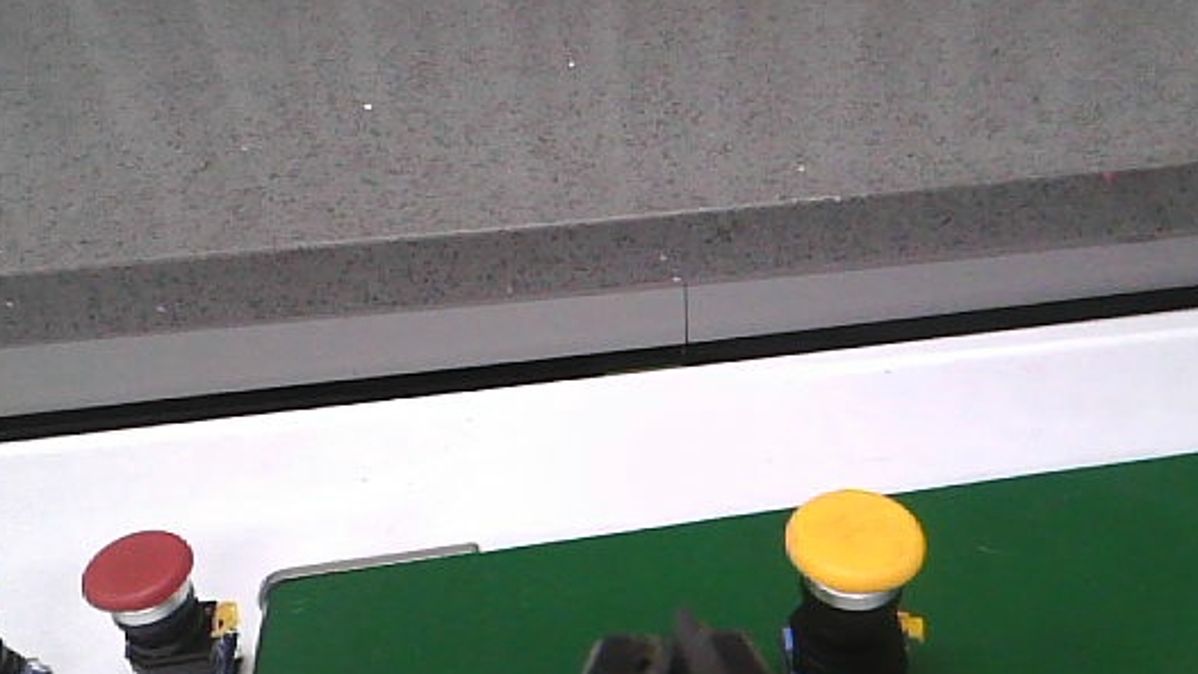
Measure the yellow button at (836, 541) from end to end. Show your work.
True size ≈ 4.0 cm
Endpoints: (786, 541), (925, 541)
Apparent size = 925 − 786 = 139 px
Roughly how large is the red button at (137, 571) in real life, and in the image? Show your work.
True size ≈ 3.8 cm
Endpoints: (85, 571), (190, 571)
Apparent size = 190 − 85 = 105 px
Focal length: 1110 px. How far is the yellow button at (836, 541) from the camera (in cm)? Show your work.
Distance = focal length × true size / apparent size = 1110 × 4.0 / 139 = 31.9 cm
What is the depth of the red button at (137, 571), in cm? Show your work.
Distance = focal length × true size / apparent size = 1110 × 3.8 / 105 = 40.2 cm
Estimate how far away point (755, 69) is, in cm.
65.8
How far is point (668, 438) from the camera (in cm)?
56.0
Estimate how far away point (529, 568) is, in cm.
40.7
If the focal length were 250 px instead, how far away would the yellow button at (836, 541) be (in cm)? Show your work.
Distance = focal length × true size / apparent size = 250 × 4.0 / 139 = 7.2 cm
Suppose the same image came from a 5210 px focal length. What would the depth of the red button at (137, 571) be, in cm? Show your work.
Distance = focal length × true size / apparent size = 5210 × 3.8 / 105 = 188.6 cm
